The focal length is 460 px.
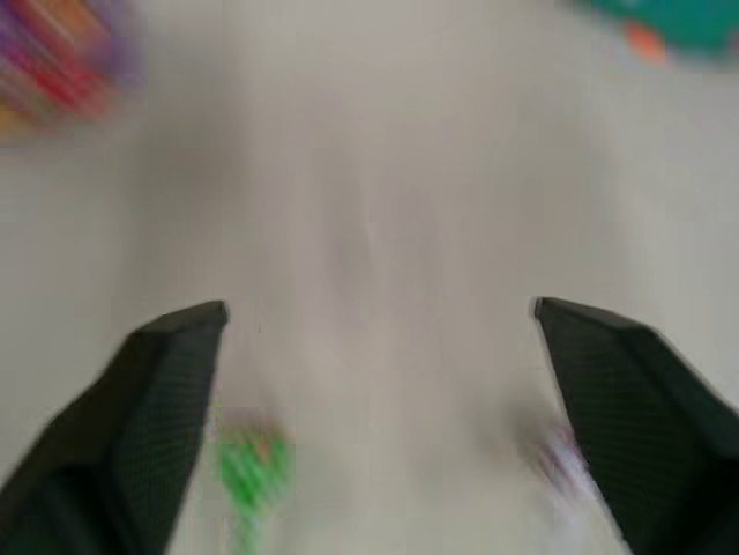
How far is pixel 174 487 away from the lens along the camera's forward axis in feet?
0.237

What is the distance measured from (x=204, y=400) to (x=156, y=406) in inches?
0.98

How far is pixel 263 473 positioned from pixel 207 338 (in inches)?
3.32

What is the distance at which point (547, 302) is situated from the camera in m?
0.100

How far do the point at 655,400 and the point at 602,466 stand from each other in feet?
0.063

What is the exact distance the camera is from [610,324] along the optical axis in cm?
7.5

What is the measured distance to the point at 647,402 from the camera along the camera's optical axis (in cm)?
6.5

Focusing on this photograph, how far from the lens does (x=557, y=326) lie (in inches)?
3.73

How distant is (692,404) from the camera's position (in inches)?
2.38

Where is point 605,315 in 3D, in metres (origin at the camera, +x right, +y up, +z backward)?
(0.044, -0.007, -0.082)

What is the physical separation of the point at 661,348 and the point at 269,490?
126 millimetres

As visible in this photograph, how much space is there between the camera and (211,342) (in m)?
0.093

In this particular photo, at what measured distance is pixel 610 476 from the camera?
0.073m

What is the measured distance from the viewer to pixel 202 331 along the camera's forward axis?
0.087 meters

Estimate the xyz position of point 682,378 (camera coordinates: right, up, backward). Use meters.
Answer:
(0.045, -0.015, -0.064)

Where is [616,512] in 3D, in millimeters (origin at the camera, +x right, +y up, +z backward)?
(40, -38, -72)
